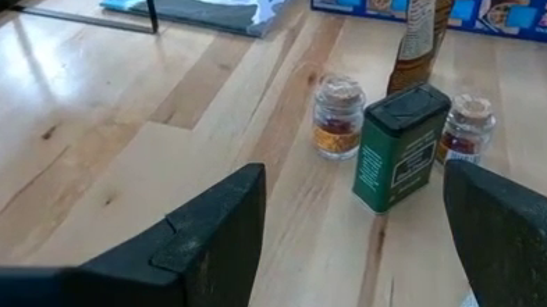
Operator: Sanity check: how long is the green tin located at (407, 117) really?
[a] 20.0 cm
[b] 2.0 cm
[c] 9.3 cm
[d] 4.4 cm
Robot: c
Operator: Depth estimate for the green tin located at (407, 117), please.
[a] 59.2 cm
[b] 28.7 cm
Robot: b
